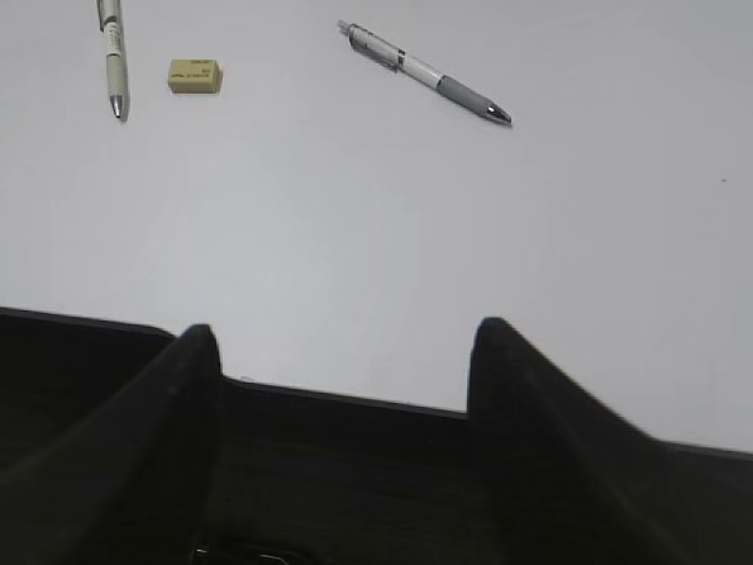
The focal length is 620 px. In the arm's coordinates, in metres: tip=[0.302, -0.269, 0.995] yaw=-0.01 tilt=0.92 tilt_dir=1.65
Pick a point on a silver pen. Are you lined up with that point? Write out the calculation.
Silver pen: pixel (366, 42)
Where the gripper would land if lowered straight down: (404, 546)
Offset right in the image ≈ -0.002 m
Offset up in the image ≈ 0.292 m
Image right, in the arm's axes = (cos(yaw), sin(yaw)) = (cos(-0.01), sin(-0.01)) = (1.000, -0.010)
Image up, in the arm's axes = (-sin(yaw), cos(yaw)) = (0.010, 1.000)
Move = offset right * image right + offset up * image up = -0.002 * (1.000, -0.010) + 0.292 * (0.010, 1.000) = (0.001, 0.292) m
Goal = tip + move = (0.302, -0.269) + (0.001, 0.292) = (0.303, 0.023) m
Distance to move = sqrt(0.001^2 + 0.292^2) = 0.292 m
Lined up (within 0.02 m)? 0.292 >= 0.02, so no
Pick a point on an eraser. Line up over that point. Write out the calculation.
Eraser: pixel (191, 76)
Where the gripper would land if lowered straight down: (404, 546)
Offset right in the image ≈ -0.123 m
Offset up in the image ≈ 0.268 m
Image right, in the arm's axes = (cos(yaw), sin(yaw)) = (cos(-0.01), sin(-0.01)) = (1.000, -0.010)
Image up, in the arm's axes = (-sin(yaw), cos(yaw)) = (0.010, 1.000)
Move = offset right * image right + offset up * image up = -0.123 * (1.000, -0.010) + 0.268 * (0.010, 1.000) = (-0.120, 0.269) m
Goal = tip + move = (0.302, -0.269) + (-0.120, 0.269) = (0.182, 0.000) m
Distance to move = sqrt((-0.120)^2 + 0.269^2) = 0.295 m
Already lined up (within 0.02 m)? 0.295 >= 0.02, so no
